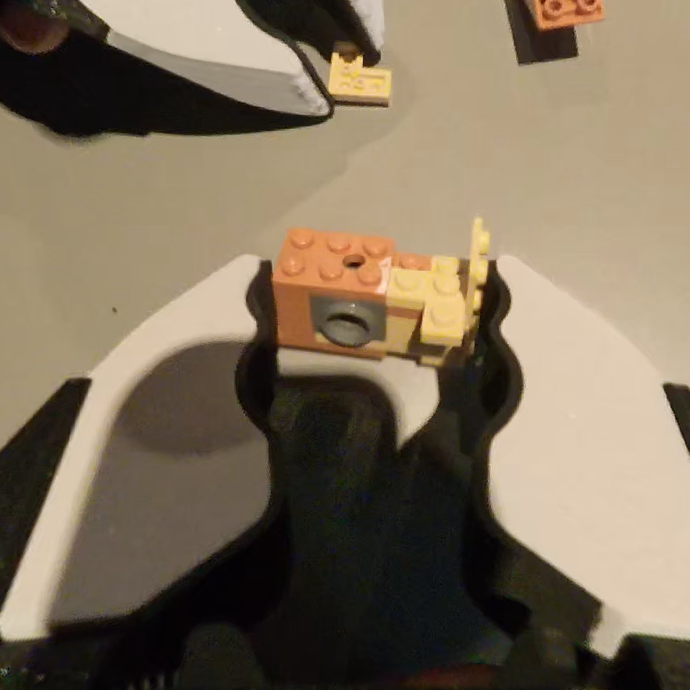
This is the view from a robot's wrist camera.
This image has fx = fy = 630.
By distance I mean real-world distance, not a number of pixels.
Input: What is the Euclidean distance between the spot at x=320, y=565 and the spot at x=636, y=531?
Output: About 8.9 cm, straight-line.
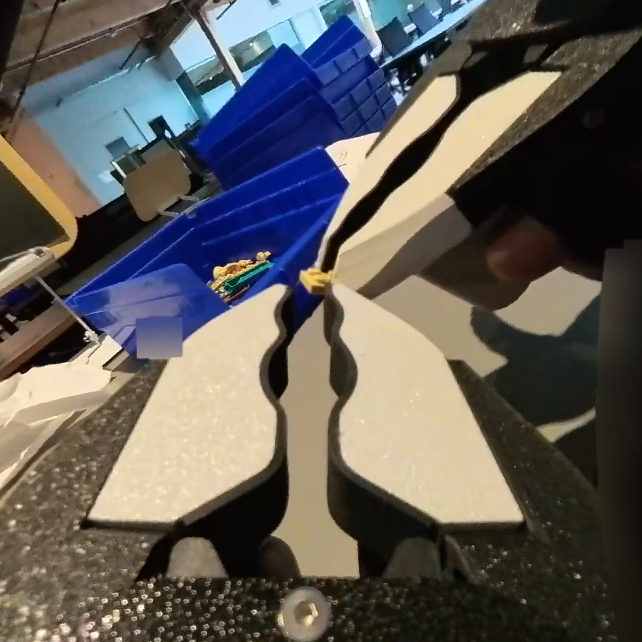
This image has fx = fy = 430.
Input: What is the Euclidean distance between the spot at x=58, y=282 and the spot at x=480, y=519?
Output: About 275.9 cm, straight-line.
